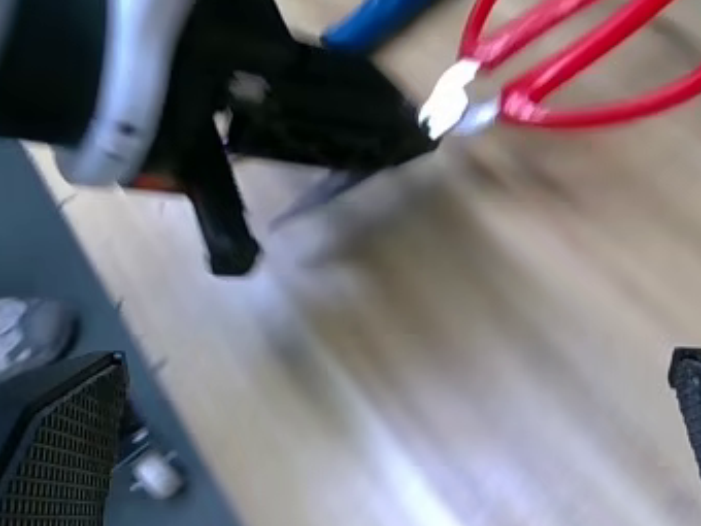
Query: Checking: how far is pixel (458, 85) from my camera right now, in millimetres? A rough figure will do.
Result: 276
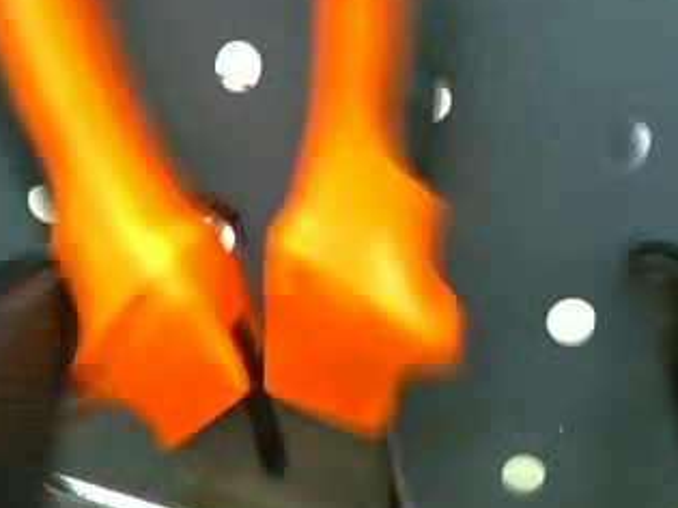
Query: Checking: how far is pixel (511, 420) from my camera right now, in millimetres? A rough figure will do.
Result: 121
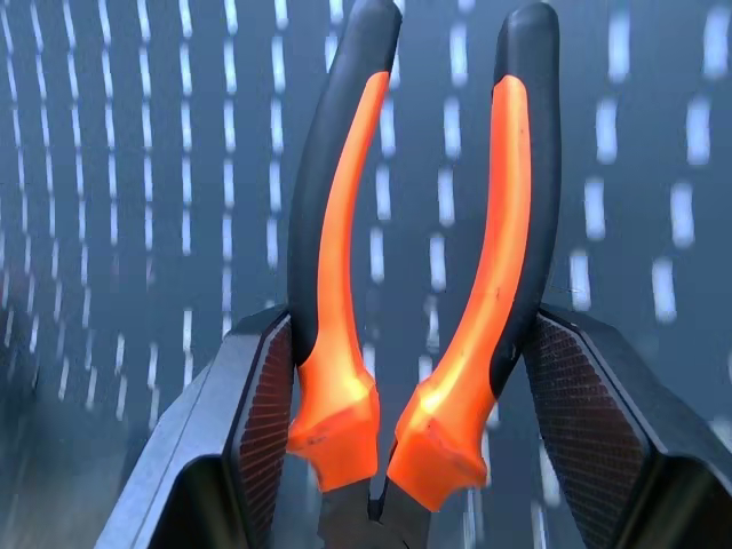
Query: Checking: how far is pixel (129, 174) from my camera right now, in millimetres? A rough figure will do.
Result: 175
